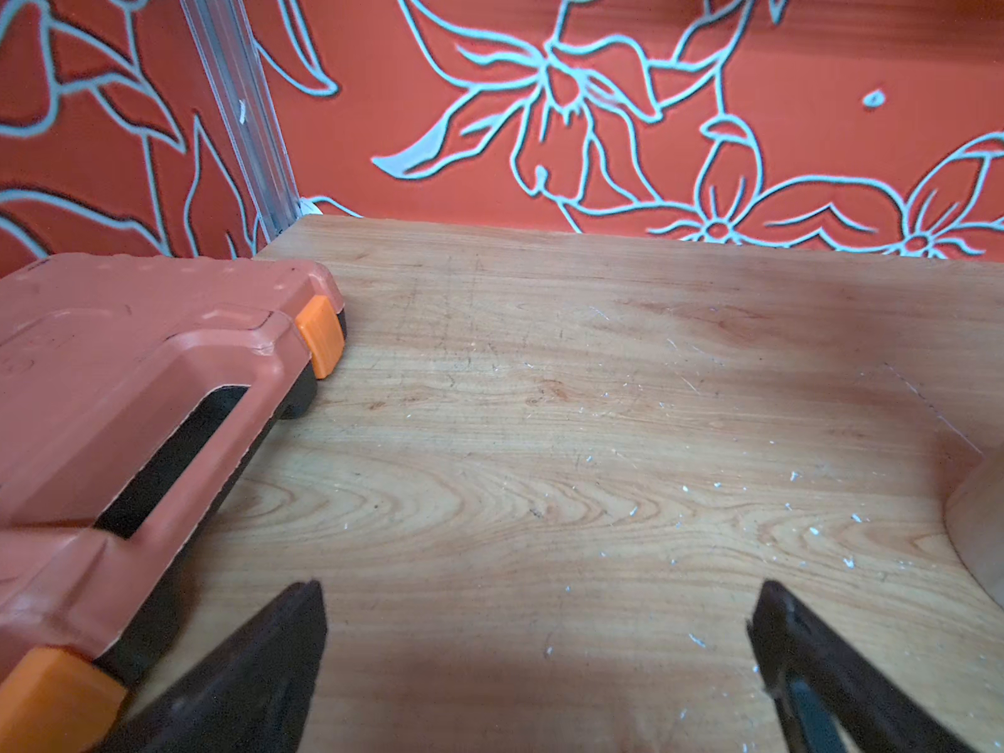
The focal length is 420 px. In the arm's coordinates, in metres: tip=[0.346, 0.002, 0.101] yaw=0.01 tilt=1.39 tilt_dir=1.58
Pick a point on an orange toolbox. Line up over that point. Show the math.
Orange toolbox: pixel (117, 372)
Where the gripper would land: (532, 732)
Gap right in the image ≈ -0.193 m
Gap up in the image ≈ 0.105 m
Image right, in the arm's axes = (cos(yaw), sin(yaw)) = (cos(0.01), sin(0.01)) = (1.000, 0.010)
Image up, in the arm's axes = (-sin(yaw), cos(yaw)) = (-0.010, 1.000)
Move = gap right × image right + gap up × image up = -0.193 × (1.000, 0.010) + 0.105 × (-0.010, 1.000) = (-0.194, 0.103) m
Goal = tip + move = (0.346, 0.002) + (-0.194, 0.103) = (0.152, 0.105) m
Distance to move = √((-0.194)² + 0.103²) = 0.220 m
Lined up already (within 0.02 m)? 0.220 ≥ 0.02, so no
